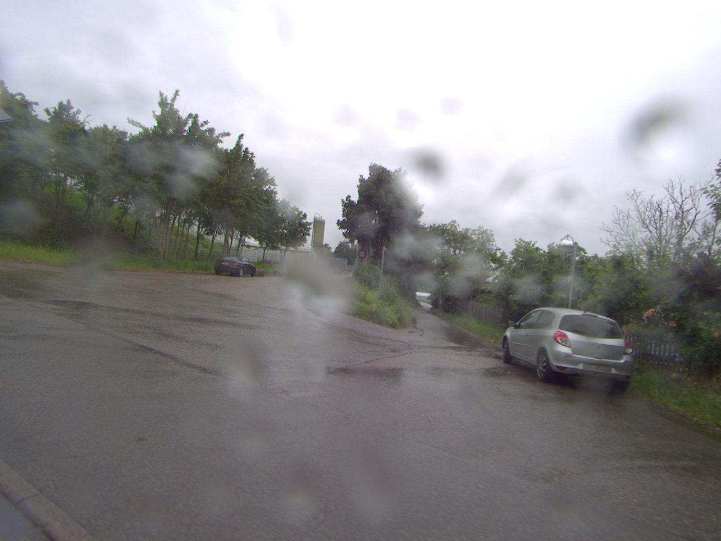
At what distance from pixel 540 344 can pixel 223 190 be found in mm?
34454

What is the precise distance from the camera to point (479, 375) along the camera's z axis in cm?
832

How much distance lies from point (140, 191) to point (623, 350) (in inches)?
963

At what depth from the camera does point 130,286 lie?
52.9 ft

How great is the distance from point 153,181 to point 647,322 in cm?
2584

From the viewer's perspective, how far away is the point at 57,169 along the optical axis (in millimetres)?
30663

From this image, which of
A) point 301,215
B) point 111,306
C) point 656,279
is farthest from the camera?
point 301,215

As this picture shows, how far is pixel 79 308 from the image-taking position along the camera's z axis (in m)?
10.4

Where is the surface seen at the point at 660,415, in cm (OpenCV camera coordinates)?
(523, 242, 740)

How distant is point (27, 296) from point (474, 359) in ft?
36.4

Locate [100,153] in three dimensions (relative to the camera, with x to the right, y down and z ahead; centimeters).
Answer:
(-1673, -722, 2992)

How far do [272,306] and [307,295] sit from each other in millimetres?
5345

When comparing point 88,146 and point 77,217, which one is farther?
point 77,217

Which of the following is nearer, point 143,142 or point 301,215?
point 143,142

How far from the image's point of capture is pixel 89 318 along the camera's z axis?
9.13 meters

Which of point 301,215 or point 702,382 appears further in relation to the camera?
point 301,215

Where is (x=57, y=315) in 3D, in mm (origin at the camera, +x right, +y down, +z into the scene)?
(-5690, 828, 8694)

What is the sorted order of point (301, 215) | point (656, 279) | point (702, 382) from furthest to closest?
1. point (301, 215)
2. point (656, 279)
3. point (702, 382)

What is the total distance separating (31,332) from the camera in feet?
23.3

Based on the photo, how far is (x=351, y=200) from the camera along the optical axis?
4023 centimetres

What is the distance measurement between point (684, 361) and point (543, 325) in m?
2.83

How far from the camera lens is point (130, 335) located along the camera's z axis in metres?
7.89

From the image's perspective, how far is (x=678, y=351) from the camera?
28.8 feet
